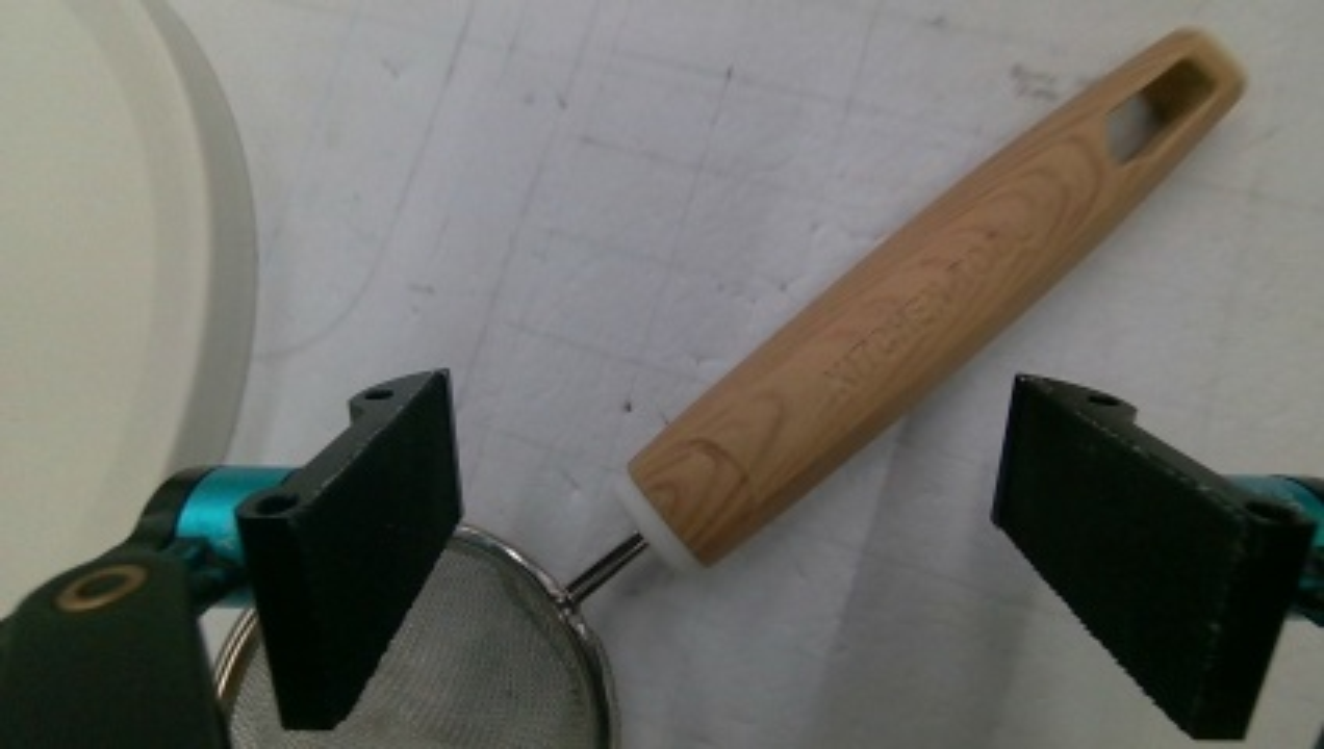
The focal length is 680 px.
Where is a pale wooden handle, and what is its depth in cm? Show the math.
Position in the image: (963, 269)
Edges: (663, 521), (1220, 52)
Size in the image = sqrt((1220 - 663)^2 + (521 - 52)^2) = 728 px
True size ≈ 11.7 cm
Depth = focal length * true size / size in the image = 680 * 11.7 / 728 = 10.9 cm
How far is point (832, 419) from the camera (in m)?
0.10
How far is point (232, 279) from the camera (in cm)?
13.1
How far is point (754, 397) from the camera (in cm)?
10.3
